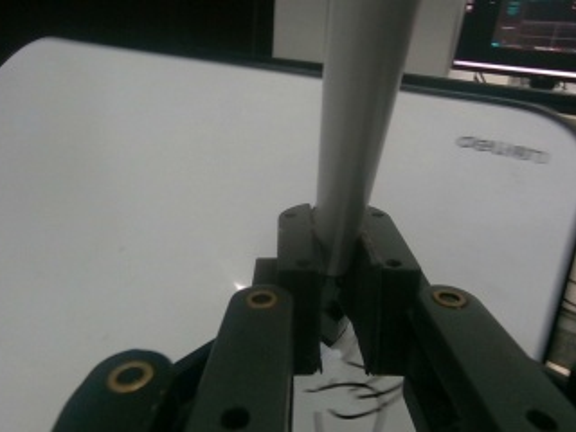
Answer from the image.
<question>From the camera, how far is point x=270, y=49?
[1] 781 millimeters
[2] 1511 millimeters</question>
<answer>2</answer>
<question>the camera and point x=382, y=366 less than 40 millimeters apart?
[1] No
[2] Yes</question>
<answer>1</answer>
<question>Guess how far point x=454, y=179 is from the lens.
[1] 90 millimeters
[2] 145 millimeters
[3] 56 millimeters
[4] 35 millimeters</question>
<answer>2</answer>
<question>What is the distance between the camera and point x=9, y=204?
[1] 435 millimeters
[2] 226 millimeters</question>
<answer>2</answer>
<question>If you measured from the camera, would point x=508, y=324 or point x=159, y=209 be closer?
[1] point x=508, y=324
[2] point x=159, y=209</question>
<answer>1</answer>
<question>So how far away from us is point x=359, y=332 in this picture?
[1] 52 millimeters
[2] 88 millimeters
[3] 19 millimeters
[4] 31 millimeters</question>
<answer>2</answer>
